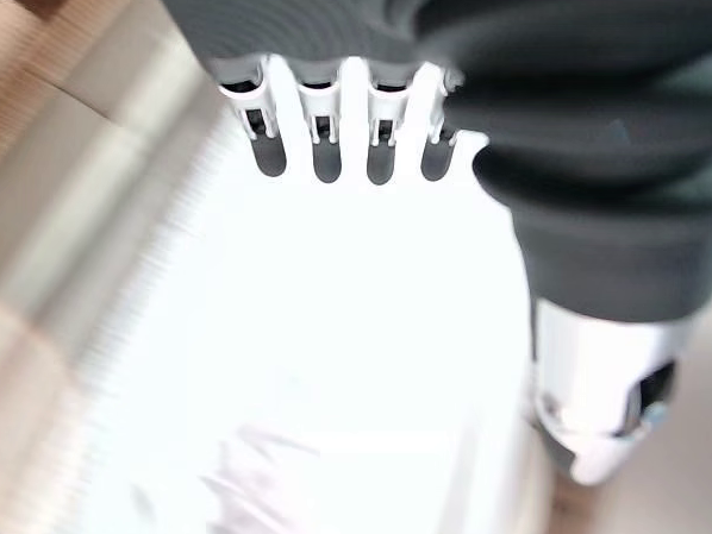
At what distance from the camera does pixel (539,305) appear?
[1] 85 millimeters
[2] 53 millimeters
[1] 85 millimeters
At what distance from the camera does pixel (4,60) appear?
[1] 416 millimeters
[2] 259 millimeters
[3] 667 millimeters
[1] 416 millimeters
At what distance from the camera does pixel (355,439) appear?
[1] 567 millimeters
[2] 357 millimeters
[2] 357 millimeters
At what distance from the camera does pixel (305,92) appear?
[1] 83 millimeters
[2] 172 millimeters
[2] 172 millimeters
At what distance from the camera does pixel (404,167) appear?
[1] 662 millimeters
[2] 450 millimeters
[2] 450 millimeters
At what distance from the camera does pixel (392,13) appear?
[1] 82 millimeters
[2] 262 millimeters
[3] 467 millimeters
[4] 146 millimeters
[1] 82 millimeters
